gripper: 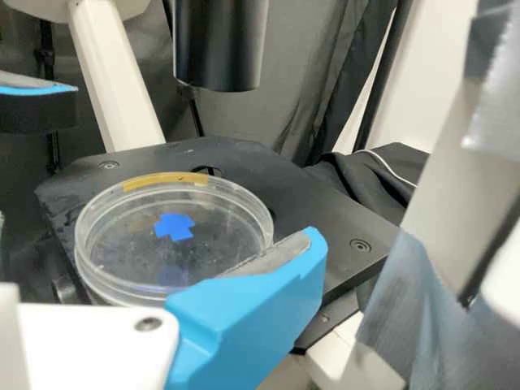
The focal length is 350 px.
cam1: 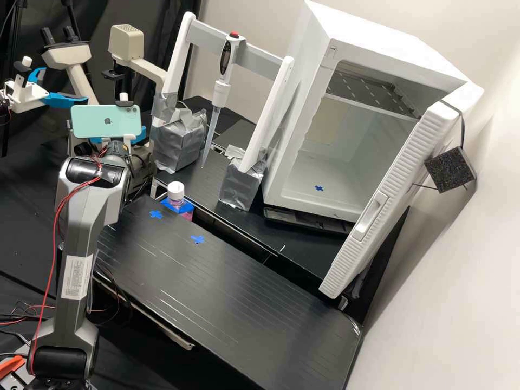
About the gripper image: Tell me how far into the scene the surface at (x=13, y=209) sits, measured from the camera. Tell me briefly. About 0.842 m from the camera.
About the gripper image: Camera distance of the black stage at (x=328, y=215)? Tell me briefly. Somewhere near 0.239 m.
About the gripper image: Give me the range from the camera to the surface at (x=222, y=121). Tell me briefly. Roughly 0.911 m.
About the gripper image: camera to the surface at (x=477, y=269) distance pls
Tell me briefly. Roughly 0.090 m.
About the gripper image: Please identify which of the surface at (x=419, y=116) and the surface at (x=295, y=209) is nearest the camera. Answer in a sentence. The surface at (x=295, y=209) is closest.
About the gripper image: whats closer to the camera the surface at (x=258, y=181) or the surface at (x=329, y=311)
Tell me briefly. The surface at (x=329, y=311), I think.
